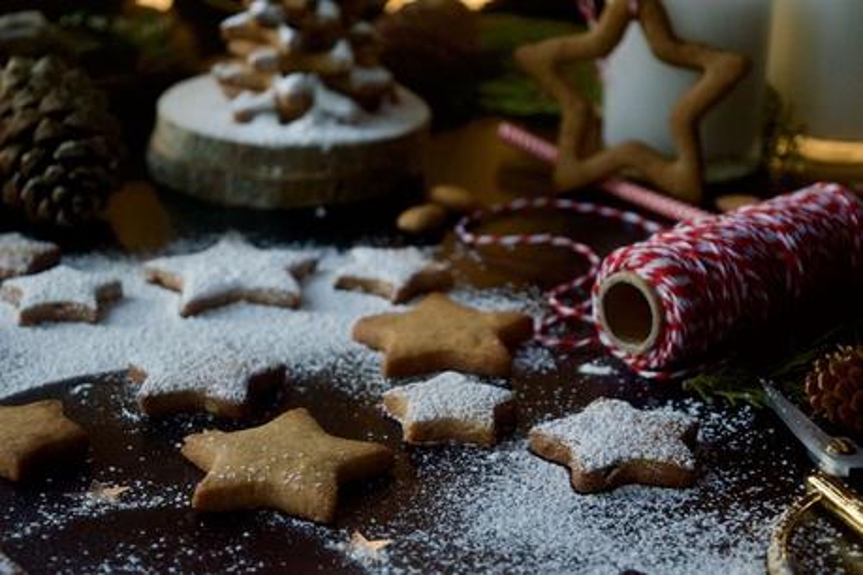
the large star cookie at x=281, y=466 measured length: 66 millimeters
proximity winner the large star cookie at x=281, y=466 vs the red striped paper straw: the large star cookie
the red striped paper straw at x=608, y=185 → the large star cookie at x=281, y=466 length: 284 millimeters
